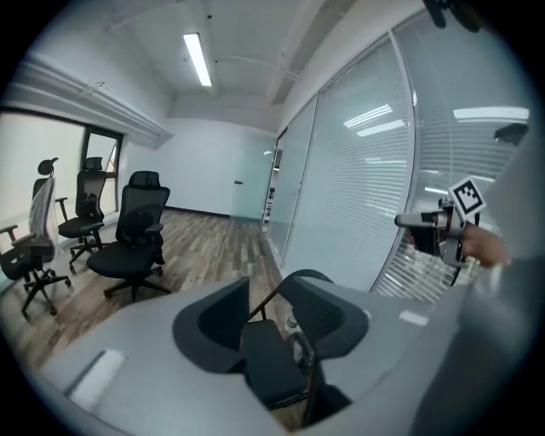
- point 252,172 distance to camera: 2.924 m
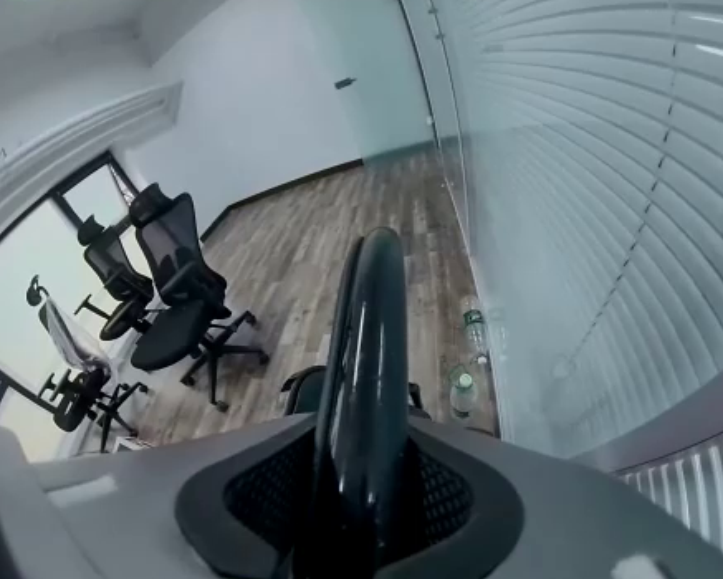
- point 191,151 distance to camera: 2.700 m
